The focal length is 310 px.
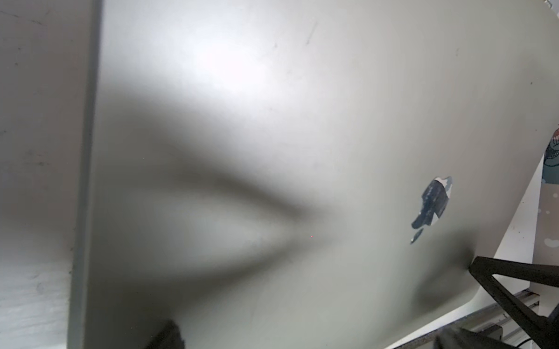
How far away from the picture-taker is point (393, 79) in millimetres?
116

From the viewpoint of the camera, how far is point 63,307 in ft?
0.539

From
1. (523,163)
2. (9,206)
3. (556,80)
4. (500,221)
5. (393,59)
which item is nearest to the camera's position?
(393,59)

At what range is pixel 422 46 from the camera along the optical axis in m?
0.117

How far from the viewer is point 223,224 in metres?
0.102

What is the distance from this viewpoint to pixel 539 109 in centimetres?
20.2

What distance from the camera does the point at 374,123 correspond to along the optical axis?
0.120 metres

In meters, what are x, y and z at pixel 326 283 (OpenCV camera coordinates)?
(0.022, 0.047, 0.144)

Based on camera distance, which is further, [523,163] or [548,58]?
[523,163]

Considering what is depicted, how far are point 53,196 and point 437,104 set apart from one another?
181 millimetres

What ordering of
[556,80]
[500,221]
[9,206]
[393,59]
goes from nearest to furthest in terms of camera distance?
[393,59] < [9,206] < [556,80] < [500,221]

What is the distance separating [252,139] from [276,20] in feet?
0.106

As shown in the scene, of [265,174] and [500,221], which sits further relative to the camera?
[500,221]

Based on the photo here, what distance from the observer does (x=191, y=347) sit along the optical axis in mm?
112

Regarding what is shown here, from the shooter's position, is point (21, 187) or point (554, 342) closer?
point (21, 187)

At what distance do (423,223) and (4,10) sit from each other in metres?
0.218

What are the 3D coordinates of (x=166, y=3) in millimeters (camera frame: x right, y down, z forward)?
(-25, -36, 72)

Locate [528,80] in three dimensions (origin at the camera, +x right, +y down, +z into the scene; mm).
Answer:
(153, -54, 176)

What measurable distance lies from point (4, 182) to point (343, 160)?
144 millimetres

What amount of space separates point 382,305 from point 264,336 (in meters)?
0.085

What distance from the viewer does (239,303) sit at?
0.119 m

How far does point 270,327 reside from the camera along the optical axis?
13.4 cm

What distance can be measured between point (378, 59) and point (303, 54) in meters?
0.033
